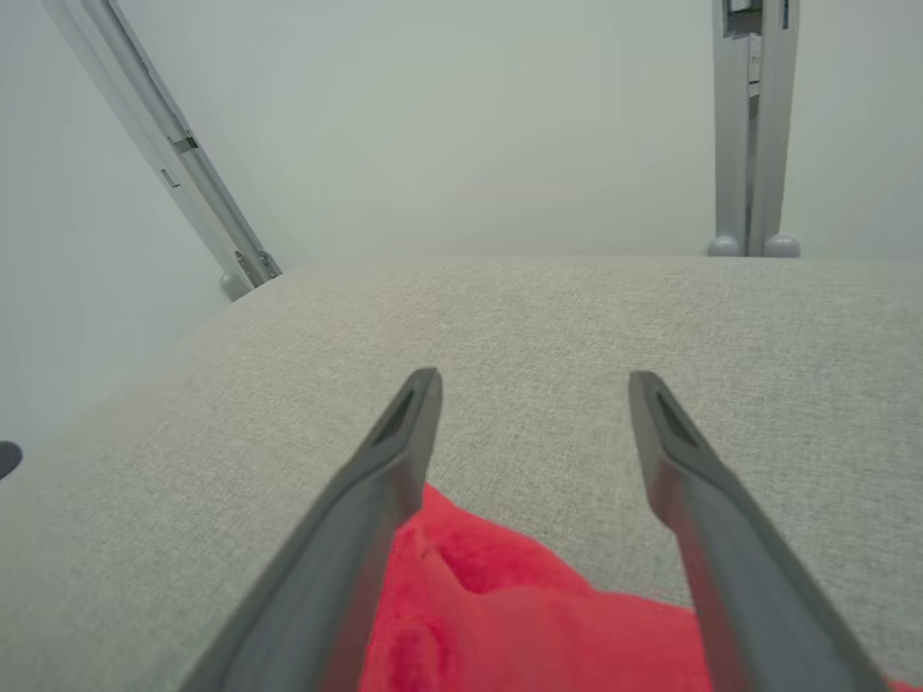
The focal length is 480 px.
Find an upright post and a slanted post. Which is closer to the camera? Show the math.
Upright post: at (754, 125), depth ≈ 52.8 cm
Slanted post: at (181, 163), depth ≈ 86.6 cm
Compare the depths: 52.8 < 86.6
Answer: upright post
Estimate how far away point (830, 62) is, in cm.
46.2
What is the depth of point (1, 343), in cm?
67.1
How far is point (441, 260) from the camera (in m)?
0.462
